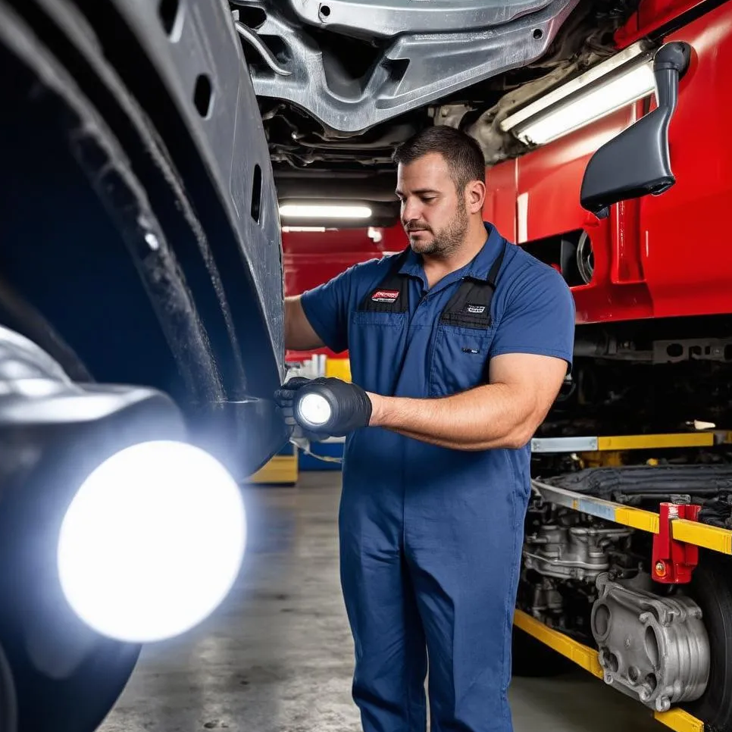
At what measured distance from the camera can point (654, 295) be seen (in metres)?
2.15

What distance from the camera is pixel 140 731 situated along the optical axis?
98.6 inches

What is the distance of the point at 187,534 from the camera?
0.56 metres

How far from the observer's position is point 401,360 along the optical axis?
1975 millimetres

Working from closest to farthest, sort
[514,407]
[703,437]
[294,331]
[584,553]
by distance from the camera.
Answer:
[514,407]
[294,331]
[584,553]
[703,437]

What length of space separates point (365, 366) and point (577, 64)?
1071mm

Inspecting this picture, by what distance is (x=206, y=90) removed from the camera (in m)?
0.72

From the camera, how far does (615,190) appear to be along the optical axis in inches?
65.7

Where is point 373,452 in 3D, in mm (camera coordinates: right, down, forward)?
(17, 203, 1945)

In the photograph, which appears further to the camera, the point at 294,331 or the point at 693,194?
the point at 294,331

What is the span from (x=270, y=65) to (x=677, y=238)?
1053 mm

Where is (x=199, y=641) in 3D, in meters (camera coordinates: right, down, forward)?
(-0.67, 1.11, 3.32)

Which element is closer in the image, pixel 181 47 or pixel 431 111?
pixel 181 47

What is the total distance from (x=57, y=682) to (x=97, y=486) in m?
0.15

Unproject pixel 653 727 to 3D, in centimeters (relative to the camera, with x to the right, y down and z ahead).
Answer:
(90, 113, 257)

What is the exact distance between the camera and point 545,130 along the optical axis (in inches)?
98.5

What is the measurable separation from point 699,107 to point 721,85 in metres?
0.07

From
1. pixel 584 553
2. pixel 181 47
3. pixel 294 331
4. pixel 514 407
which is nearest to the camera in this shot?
pixel 181 47

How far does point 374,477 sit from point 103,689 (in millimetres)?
1333

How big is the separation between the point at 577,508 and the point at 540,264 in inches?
35.9

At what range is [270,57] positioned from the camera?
1.89 meters

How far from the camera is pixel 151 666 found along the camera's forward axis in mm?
3038
